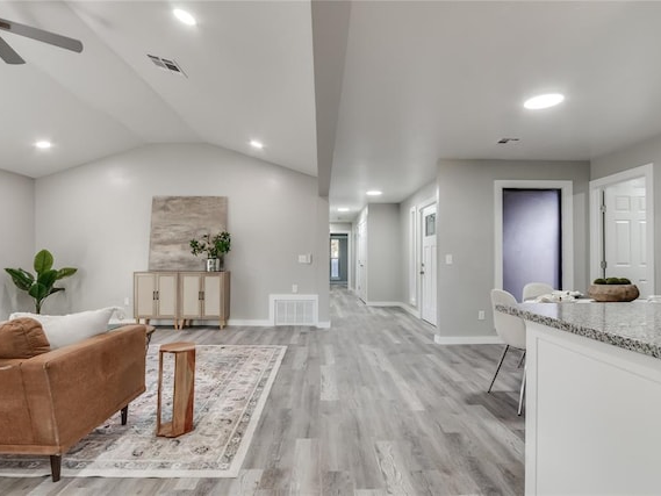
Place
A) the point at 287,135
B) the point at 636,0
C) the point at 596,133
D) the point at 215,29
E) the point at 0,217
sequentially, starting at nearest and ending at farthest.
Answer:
the point at 636,0
the point at 215,29
the point at 596,133
the point at 287,135
the point at 0,217

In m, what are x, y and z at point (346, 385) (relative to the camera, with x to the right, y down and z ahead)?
(0.14, 1.17, 3.09)

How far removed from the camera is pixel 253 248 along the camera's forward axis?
5.72m

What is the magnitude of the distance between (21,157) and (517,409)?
21.9ft

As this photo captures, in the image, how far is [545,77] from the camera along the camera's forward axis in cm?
234

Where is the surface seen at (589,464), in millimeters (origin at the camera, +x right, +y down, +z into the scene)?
(717, 598, 1005)

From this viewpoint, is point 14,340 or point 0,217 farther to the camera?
point 0,217

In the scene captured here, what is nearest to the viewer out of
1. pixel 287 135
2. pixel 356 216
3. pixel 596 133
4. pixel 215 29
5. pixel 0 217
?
pixel 215 29

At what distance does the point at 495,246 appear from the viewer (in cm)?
444

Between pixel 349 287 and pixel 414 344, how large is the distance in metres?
7.80

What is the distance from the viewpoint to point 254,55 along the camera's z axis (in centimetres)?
270

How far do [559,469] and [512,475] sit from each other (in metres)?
0.82

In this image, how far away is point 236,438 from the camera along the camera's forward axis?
2163mm

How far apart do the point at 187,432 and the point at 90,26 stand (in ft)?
10.8

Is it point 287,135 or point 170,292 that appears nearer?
point 287,135

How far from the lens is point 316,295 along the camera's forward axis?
5.69 metres

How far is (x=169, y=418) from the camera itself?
242cm

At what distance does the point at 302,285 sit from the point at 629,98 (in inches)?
172

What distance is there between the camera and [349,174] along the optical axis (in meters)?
5.20

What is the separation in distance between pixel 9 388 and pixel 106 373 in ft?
1.38

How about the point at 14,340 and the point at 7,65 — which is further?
the point at 7,65

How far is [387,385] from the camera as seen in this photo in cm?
309

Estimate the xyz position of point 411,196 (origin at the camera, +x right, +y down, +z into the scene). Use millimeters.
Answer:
(1565, -983, 6972)
